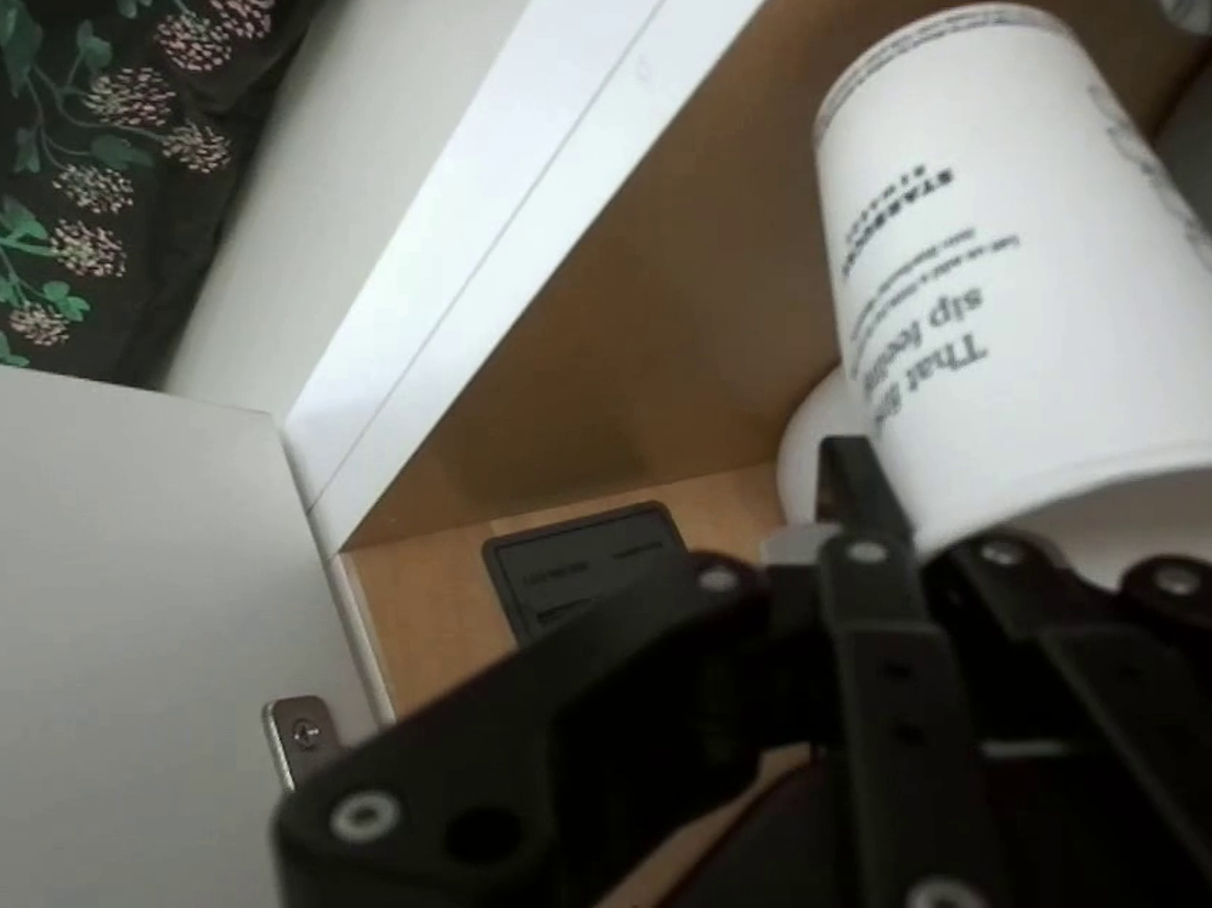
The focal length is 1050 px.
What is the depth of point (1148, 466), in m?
0.124
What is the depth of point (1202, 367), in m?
0.133
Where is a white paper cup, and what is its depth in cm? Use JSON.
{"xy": [1082, 390], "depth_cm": 13.2}
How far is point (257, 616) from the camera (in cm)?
28.2
